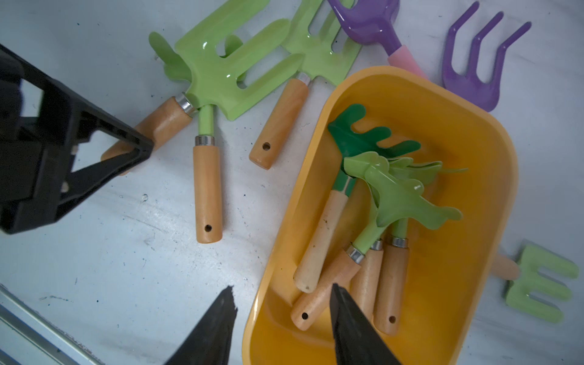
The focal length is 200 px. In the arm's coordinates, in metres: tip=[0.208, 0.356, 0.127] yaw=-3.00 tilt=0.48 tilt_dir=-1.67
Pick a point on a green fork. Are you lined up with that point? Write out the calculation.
Green fork: pixel (233, 66)
Where the gripper would land: (272, 237)
Offset right in the image ≈ -0.037 m
Offset up in the image ≈ 0.146 m
Image right, in the arm's axes = (cos(yaw), sin(yaw)) = (cos(-3.00), sin(-3.00)) = (-0.990, -0.141)
Image up, in the arm's axes = (-sin(yaw), cos(yaw)) = (0.141, -0.990)
Move = offset right · image right + offset up · image up = -0.037 · (-0.990, -0.141) + 0.146 · (0.141, -0.990) = (0.057, -0.139) m
Goal = tip + move = (0.208, 0.356) + (0.057, -0.139) = (0.265, 0.217) m
Length of the move = √(0.057² + (-0.139)²) = 0.150 m
Lined up (within 0.02 m)? 0.150 ≥ 0.02, so no
